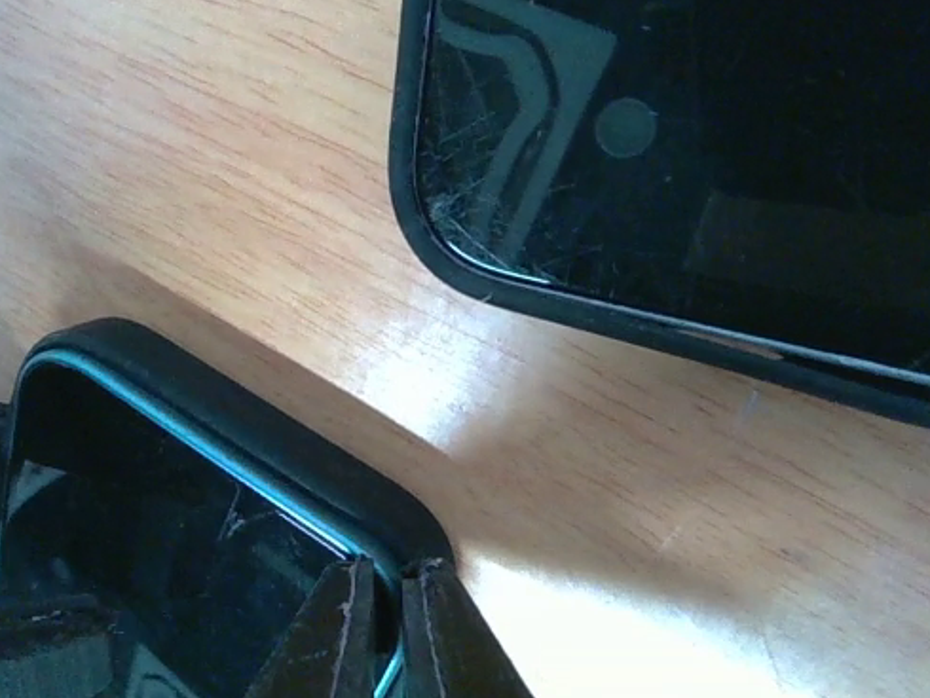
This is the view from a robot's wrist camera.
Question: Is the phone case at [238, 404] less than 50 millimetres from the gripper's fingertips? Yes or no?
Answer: Yes

